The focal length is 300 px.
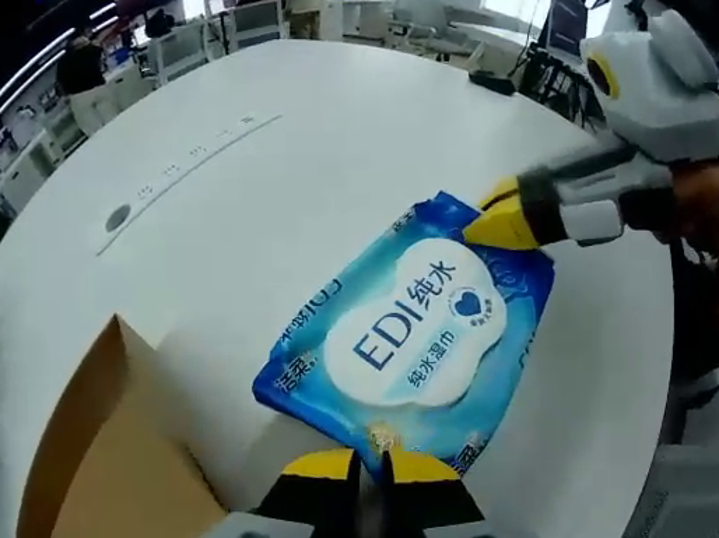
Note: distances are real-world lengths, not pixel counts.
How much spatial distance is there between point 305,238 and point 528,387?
199mm

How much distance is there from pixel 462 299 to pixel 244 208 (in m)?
0.204

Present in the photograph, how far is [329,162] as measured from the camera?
0.949ft

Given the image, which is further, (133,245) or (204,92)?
(204,92)

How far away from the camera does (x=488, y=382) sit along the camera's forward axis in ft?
0.411

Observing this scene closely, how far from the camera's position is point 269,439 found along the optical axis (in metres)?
0.148

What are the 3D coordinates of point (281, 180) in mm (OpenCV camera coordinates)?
(-76, -88, 274)

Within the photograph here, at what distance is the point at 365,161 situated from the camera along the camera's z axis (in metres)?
0.290

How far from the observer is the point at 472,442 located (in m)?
0.110

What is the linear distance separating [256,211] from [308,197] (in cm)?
4.8

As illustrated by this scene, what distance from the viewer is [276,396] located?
12.8 cm

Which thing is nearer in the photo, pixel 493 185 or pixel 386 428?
pixel 386 428

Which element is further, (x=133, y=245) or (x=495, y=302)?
(x=133, y=245)

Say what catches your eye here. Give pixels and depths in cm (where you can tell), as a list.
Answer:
- white table [332, 144]: 31.0 cm
- brown cardboard shoe box [108, 486]
- round cap [118, 217]

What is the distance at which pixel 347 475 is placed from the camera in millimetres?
80

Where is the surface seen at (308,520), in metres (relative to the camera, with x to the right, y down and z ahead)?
(-0.015, 0.065, 0.055)

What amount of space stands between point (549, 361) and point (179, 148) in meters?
0.483

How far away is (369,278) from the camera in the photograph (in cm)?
16.4
